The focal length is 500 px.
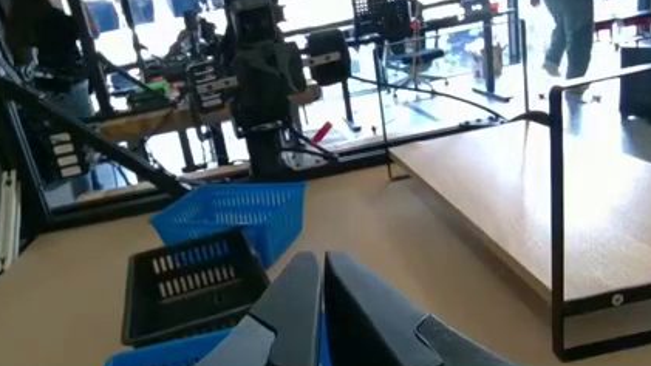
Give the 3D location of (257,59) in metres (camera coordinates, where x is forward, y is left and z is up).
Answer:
(0.550, 0.075, 0.134)

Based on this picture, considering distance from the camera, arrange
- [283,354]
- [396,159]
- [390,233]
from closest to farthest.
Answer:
[283,354] < [390,233] < [396,159]

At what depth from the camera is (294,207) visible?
0.549m

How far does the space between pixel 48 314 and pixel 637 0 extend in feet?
12.145

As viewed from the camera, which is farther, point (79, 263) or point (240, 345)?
point (79, 263)

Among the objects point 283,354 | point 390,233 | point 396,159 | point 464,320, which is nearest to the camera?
point 283,354

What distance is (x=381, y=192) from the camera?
2.038ft

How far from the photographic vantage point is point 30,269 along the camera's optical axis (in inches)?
23.61

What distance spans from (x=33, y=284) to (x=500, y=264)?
19.90 inches

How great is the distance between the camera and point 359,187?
649mm

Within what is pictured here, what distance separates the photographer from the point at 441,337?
0.070 m

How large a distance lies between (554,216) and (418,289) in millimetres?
151

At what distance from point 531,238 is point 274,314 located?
36.2 cm

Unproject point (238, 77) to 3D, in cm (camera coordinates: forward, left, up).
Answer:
(57.1, 9.9, 11.9)

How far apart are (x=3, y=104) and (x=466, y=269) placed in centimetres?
70.6

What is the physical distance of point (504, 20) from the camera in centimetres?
303.8

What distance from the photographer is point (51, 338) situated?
444mm

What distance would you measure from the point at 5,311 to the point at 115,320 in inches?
6.07

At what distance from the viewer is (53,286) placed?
0.545 meters

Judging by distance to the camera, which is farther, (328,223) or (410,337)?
(328,223)

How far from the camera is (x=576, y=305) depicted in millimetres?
320

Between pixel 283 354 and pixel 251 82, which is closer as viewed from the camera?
pixel 283 354

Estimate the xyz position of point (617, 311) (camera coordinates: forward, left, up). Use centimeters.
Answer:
(36.1, -20.2, -8.9)
